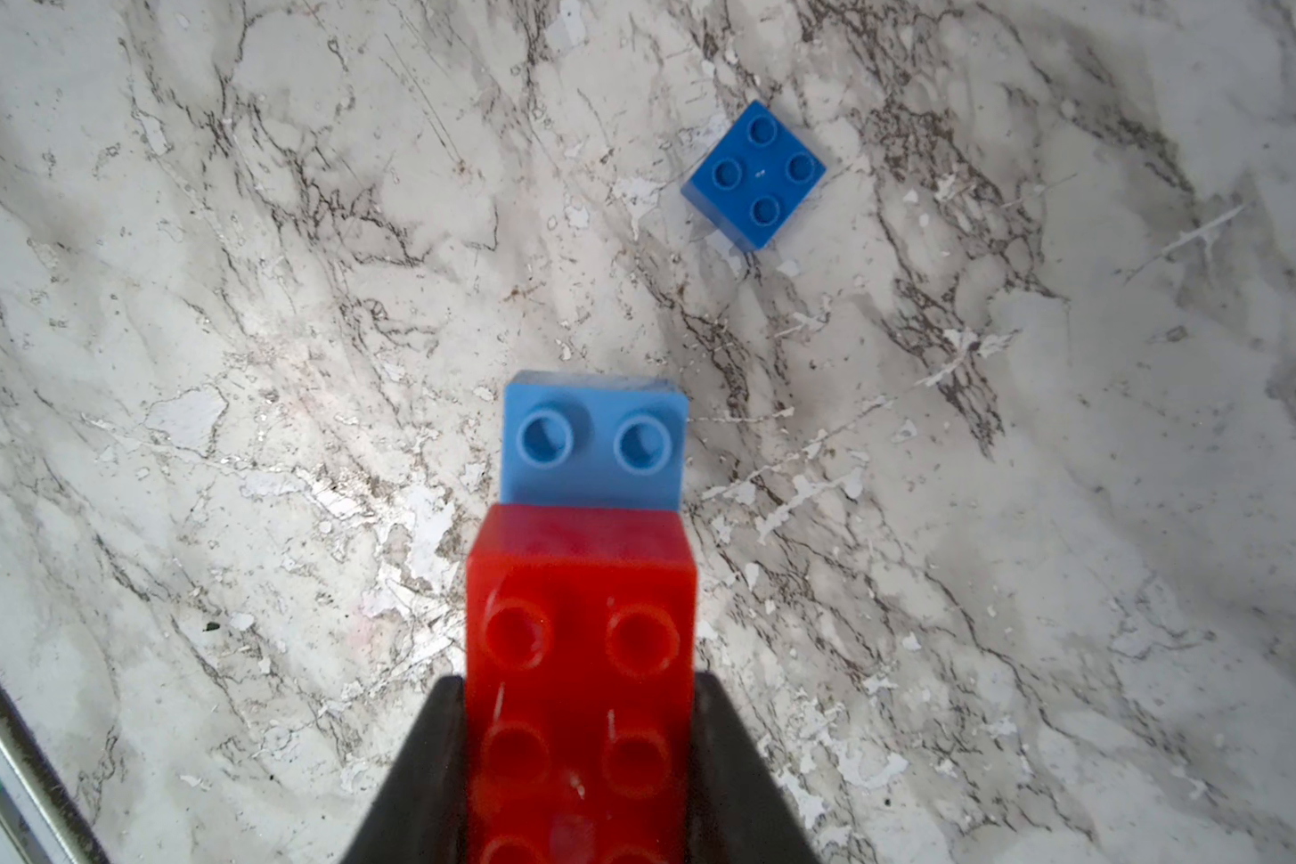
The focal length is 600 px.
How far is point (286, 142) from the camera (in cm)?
21.0
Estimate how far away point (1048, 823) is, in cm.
23.2
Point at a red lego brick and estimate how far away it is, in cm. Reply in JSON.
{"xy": [582, 580], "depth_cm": 7.8}
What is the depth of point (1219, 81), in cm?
20.3
